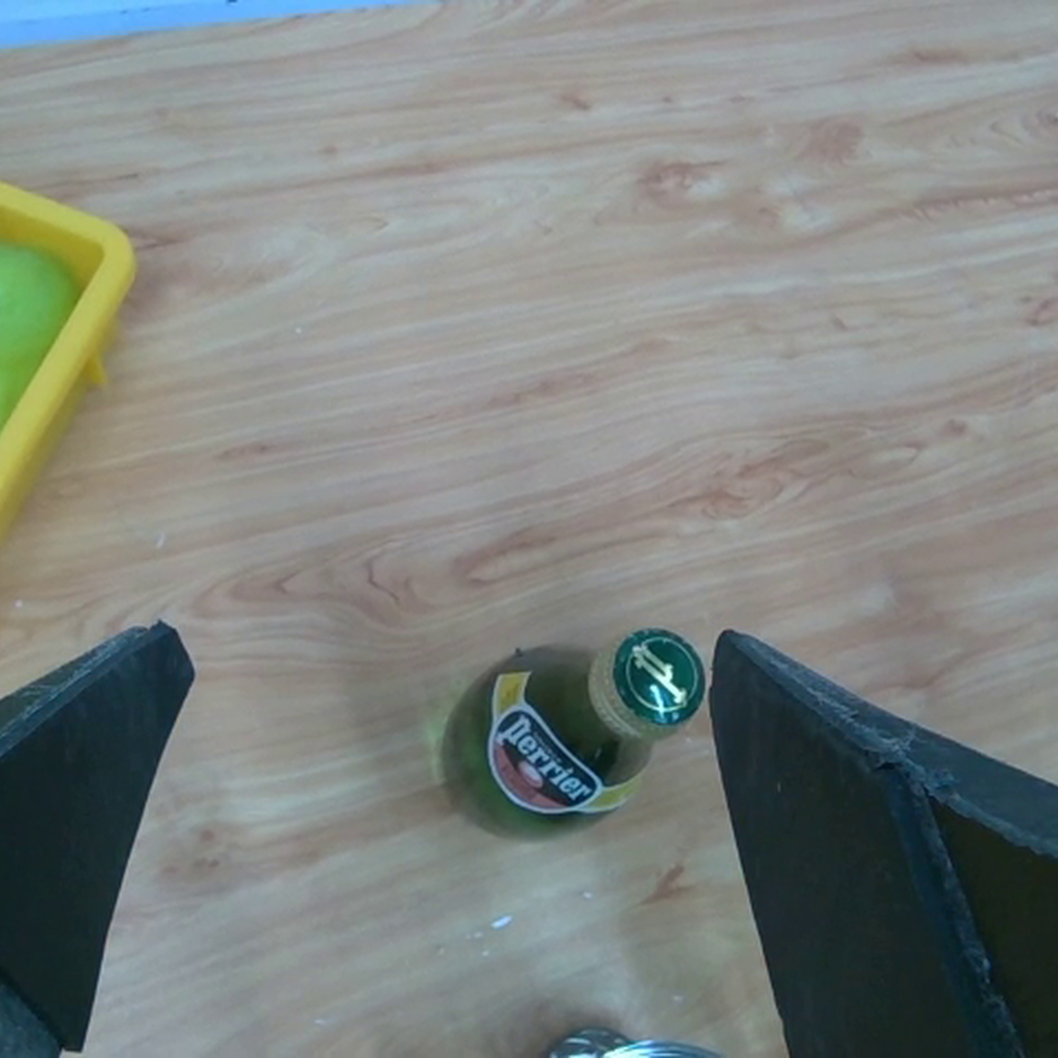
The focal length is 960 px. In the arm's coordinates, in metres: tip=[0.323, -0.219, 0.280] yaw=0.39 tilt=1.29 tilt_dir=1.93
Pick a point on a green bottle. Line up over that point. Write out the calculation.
Green bottle: pixel (560, 721)
Going straight down, the gripper lands at: (354, 830)
Offset right in the image ≈ 0.053 m
Offset up in the image ≈ 0.018 m
Image right, in the arm's axes = (cos(yaw), sin(yaw)) = (cos(0.39), sin(0.39)) = (0.925, 0.380)
Image up, in the arm's axes = (-sin(yaw), cos(yaw)) = (-0.380, 0.925)
Move = offset right × image right + offset up × image up = 0.053 × (0.925, 0.380) + 0.018 × (-0.380, 0.925) = (0.042, 0.037) m
Target = tip + move = (0.323, -0.219) + (0.042, 0.037) = (0.365, -0.182) m
Distance to move = √(0.042² + 0.037²) = 0.056 m
Lined up already (within 0.02 m)? 0.056 ≥ 0.02, so no
